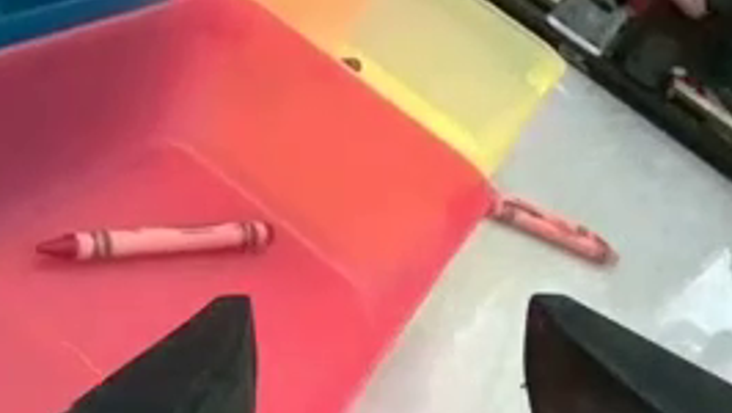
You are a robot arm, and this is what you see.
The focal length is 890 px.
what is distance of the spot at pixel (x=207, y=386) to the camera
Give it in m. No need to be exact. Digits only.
0.08
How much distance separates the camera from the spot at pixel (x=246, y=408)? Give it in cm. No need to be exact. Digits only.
9
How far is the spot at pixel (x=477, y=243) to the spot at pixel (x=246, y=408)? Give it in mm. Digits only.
356
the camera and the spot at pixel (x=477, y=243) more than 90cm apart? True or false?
false
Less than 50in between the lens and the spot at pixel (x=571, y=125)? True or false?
true
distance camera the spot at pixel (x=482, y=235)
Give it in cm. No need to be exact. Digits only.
45
